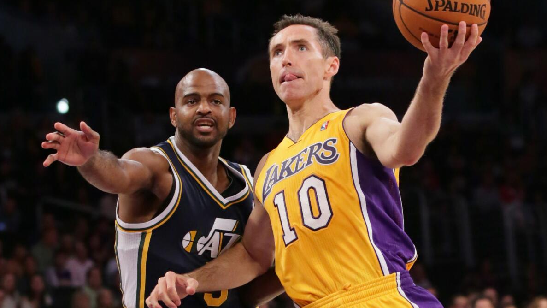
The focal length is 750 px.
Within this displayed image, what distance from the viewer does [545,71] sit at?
18.2 metres

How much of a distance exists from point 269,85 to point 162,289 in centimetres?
1231

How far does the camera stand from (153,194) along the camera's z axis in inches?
186

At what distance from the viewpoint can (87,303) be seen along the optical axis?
989 centimetres

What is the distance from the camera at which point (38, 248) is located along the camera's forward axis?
11.0 metres

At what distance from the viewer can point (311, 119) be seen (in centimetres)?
445

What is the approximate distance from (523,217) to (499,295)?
1608 mm

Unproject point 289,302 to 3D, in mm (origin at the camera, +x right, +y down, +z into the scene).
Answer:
(242, 2293, 11562)

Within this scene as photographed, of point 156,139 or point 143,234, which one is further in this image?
point 156,139

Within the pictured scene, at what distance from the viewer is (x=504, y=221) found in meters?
13.2

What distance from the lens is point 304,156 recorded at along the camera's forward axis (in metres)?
4.17

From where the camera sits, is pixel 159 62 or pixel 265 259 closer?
pixel 265 259

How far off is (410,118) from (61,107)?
1234cm

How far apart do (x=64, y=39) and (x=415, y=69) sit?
25.8 feet

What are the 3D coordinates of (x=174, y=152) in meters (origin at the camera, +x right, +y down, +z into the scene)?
(-0.67, -0.01, 5.04)

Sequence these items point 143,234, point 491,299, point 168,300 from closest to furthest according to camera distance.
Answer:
point 168,300 < point 143,234 < point 491,299

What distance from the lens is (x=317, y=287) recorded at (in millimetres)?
4039

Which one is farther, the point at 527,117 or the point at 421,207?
the point at 527,117

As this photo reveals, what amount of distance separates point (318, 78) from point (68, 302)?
700cm

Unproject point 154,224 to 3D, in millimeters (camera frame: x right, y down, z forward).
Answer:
(-754, 446, 4737)

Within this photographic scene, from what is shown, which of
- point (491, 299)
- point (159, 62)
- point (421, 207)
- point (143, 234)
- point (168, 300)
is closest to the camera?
point (168, 300)

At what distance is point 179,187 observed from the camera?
4808 millimetres

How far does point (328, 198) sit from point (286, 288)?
643mm
